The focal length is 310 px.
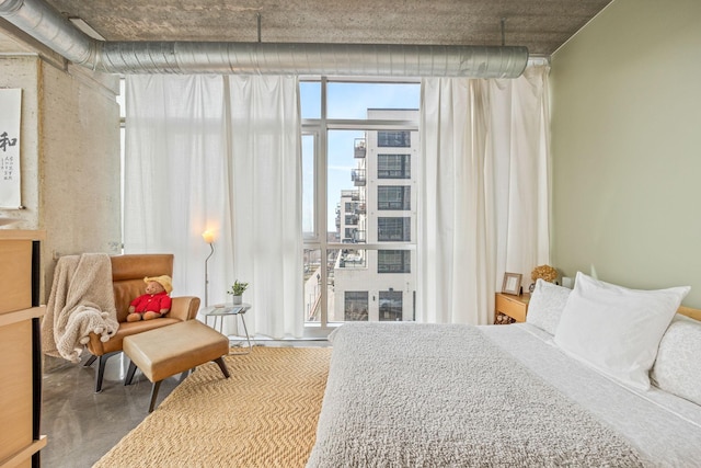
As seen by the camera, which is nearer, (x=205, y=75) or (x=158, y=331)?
(x=158, y=331)

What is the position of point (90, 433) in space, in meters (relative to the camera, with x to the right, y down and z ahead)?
(-1.54, 1.18, 1.83)

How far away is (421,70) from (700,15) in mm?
1671

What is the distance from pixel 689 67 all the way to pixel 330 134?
277cm

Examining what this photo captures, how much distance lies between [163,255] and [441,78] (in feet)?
10.8

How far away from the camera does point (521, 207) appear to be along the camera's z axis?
10.3 ft

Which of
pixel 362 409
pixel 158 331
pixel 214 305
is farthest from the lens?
pixel 214 305

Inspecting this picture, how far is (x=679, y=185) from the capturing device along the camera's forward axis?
6.10 feet

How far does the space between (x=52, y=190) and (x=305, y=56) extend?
2440 mm

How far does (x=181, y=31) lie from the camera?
110 inches

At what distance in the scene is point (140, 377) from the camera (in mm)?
2502

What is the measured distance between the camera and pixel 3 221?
0.97m

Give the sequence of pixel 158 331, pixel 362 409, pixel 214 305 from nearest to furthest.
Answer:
pixel 362 409 < pixel 158 331 < pixel 214 305

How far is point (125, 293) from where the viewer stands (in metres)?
2.80

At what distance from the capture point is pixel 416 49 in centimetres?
262

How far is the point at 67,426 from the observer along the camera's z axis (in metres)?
1.88

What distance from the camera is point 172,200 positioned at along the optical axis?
10.6 ft

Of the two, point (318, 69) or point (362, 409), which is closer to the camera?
point (362, 409)

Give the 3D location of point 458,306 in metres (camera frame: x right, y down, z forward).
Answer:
(1.09, 0.73, 3.13)

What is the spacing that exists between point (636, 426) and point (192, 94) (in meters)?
4.02

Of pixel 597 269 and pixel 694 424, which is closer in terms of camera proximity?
pixel 694 424

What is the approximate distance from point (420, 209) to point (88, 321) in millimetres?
2968

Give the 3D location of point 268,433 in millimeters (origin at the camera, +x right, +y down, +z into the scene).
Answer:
(-476, 1162, 1805)
